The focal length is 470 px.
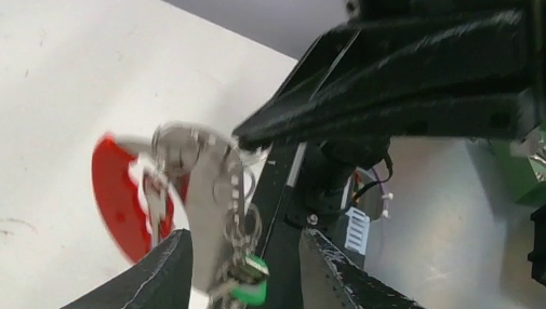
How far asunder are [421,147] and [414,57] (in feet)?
2.094

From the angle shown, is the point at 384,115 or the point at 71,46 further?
the point at 71,46

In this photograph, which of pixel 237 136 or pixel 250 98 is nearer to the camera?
pixel 237 136

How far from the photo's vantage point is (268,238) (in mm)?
586

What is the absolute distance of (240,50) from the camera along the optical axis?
81.1 cm

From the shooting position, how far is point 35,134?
56.9 cm

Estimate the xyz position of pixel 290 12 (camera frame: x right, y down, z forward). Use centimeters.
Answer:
(2.9, -24.8, 84.1)

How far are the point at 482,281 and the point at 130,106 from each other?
0.551 metres

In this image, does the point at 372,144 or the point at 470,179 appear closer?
the point at 372,144

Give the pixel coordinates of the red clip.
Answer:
[115,201]

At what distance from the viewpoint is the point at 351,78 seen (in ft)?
0.676

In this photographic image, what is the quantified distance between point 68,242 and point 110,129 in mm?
174

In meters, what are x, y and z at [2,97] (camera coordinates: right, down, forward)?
(-0.346, -0.073, 0.588)

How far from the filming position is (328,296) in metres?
0.096

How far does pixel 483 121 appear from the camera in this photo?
0.198 m

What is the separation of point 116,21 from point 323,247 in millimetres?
726

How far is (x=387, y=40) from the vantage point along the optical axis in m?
0.220

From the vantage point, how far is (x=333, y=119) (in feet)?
0.697
